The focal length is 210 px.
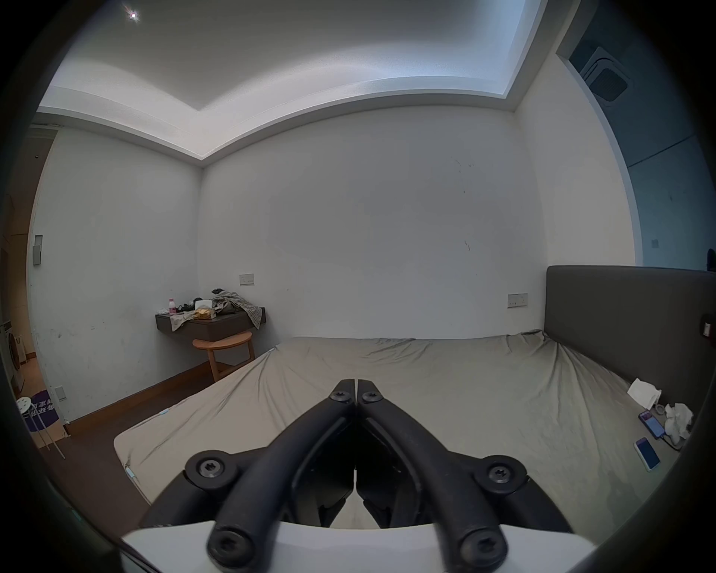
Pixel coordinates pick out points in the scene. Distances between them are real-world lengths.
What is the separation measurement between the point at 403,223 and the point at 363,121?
0.954 meters

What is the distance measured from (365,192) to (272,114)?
49.96 inches

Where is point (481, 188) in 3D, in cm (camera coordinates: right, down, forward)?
(88.5, -71.0, 124.9)

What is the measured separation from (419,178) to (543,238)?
1048mm

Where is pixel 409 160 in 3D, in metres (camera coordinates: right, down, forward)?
(0.374, -0.933, 1.352)

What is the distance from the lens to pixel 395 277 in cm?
144.9

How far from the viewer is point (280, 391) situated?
0.834 metres

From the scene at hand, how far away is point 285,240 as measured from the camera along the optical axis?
1621 millimetres

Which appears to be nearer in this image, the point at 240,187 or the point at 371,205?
the point at 371,205

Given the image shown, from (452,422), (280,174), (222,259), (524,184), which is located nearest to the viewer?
(452,422)

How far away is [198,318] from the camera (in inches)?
47.46

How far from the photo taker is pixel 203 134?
147.8 cm

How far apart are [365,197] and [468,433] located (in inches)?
58.44

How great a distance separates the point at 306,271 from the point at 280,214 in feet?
1.759

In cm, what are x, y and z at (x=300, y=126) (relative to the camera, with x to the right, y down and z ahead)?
(-52.6, -145.8, 151.2)

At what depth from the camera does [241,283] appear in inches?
69.35

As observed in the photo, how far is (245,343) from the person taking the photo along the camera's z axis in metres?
1.711

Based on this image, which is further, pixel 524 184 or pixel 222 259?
pixel 222 259

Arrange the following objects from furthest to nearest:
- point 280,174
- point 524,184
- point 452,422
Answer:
1. point 280,174
2. point 524,184
3. point 452,422

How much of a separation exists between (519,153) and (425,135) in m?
0.785

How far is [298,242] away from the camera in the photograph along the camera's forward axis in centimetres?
159.4

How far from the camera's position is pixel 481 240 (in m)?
1.288

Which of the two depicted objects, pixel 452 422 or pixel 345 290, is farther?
pixel 345 290
